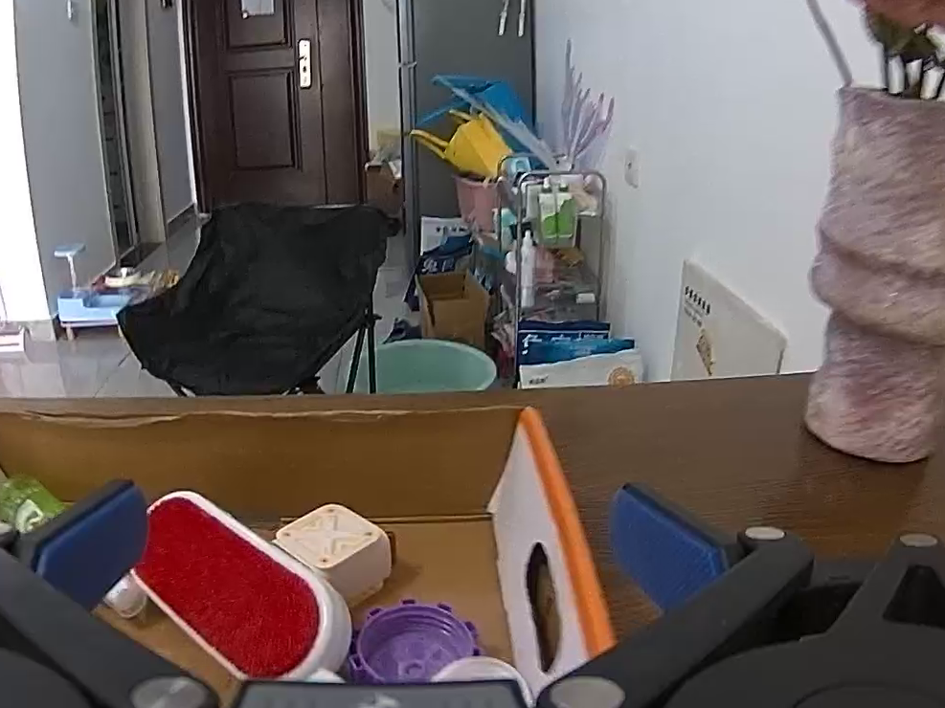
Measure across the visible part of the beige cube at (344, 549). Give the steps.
True span ≈ 5.0 cm
Endpoints: (303, 515), (384, 582)
Span in pixels = √((384 − 303)² + (582 − 515)²) = 105 px
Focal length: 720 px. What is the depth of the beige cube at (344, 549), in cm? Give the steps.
Depth = focal length × true span ÷ span in pixels = 720 × 5.0 ÷ 105 = 34.3 cm
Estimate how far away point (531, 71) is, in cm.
277.7
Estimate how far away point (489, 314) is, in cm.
222.0
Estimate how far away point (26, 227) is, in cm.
251.2
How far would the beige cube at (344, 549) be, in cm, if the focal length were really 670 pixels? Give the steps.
Depth = focal length × true span ÷ span in pixels = 670 × 5.0 ÷ 105 = 31.9 cm
